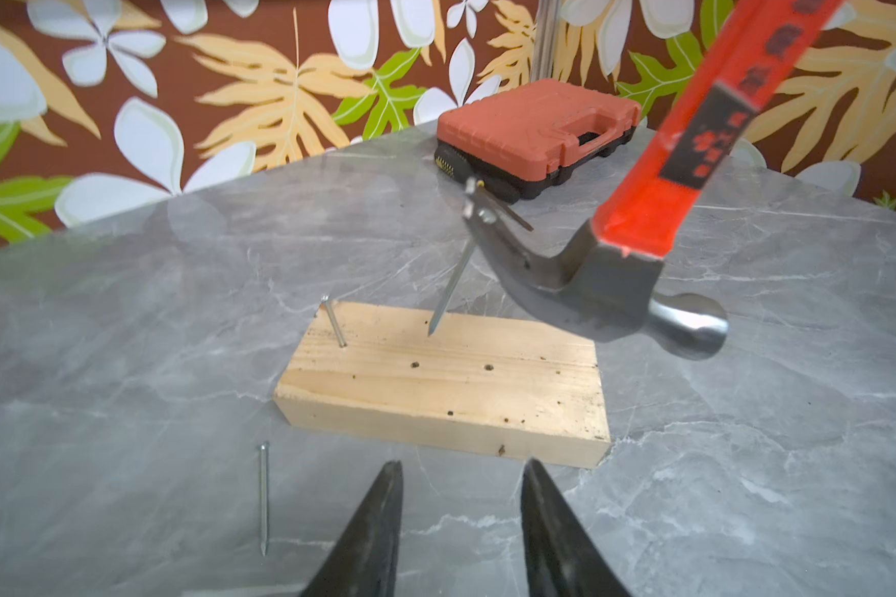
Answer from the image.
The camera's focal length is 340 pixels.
Input: Up-down offset from the TCP line to the red-orange tool case at (525, 134), per the wrist camera, in cm?
Output: up 5.2cm
Input: Tell me which way, left or right, the TCP should go for the red-orange tool case at (525, 134).
Output: right
Input: What lateral offset separates the block at (494, 387) from the gripper's fingertips, in cm?
Output: right 2.1cm
Input: What is the projected distance from the fingertips to the block at (494, 387) along the approach direction, in cm?
Output: 10.2cm
Input: What's the remaining forward stroke to the red-orange tool case at (525, 134), in cm?
Output: 41.5cm
